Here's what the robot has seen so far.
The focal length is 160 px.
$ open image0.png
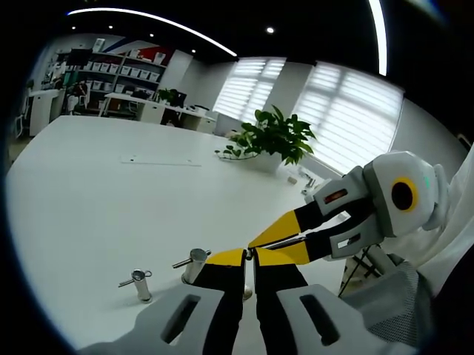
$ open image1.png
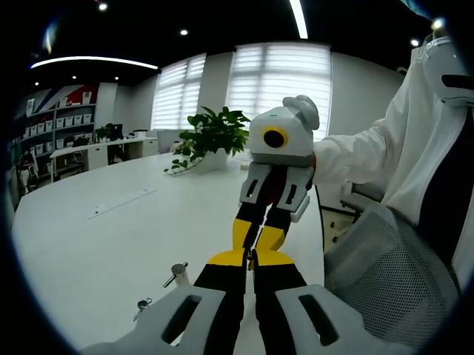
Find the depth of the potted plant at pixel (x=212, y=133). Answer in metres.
0.75
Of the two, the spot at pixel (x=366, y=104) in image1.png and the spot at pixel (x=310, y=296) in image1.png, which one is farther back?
spot at pixel (x=366, y=104) in image1.png
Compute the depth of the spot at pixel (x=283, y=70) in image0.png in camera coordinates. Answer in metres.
2.57
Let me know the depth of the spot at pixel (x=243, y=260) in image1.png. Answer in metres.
0.10
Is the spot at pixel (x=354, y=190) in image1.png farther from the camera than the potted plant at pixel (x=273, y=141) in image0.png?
Yes.
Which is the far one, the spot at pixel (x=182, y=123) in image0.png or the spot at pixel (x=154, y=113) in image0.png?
spot at pixel (x=182, y=123) in image0.png
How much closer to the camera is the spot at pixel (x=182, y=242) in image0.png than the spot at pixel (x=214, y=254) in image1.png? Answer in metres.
0.06
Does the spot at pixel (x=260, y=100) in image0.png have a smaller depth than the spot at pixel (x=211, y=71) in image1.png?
No.
